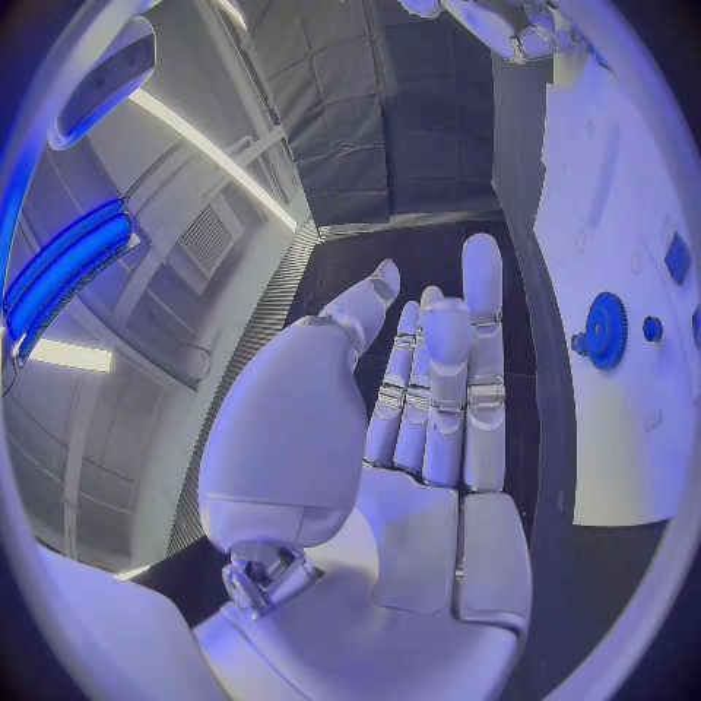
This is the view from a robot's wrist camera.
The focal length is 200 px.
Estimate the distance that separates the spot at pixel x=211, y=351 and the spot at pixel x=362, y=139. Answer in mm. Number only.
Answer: 1836
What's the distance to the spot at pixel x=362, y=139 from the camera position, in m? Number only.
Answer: 0.800
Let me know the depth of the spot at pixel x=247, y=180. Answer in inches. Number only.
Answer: 47.2
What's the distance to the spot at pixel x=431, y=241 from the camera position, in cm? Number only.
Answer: 105.5
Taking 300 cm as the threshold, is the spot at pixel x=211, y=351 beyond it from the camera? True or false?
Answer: False
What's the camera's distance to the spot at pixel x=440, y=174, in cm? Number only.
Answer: 88.1
